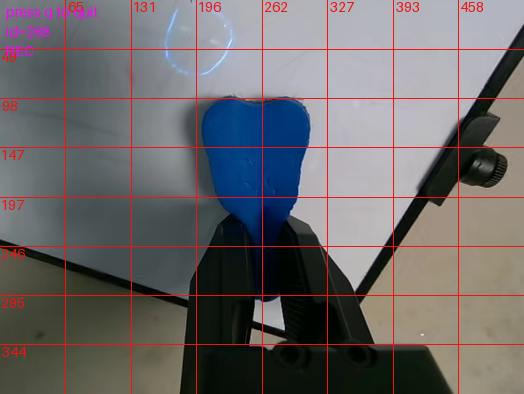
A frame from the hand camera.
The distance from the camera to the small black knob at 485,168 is 0.141 m.
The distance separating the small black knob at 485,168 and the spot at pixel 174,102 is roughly 0.126 m.
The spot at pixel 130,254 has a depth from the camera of 0.156 m.
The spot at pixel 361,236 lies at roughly 0.158 m from the camera.
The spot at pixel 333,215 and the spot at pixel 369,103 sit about 0.048 m from each other.
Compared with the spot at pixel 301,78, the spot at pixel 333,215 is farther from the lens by 0.024 m.
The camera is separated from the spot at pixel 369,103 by 0.133 m.
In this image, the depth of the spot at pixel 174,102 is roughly 0.130 m.
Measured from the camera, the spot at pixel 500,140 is 0.151 m away.
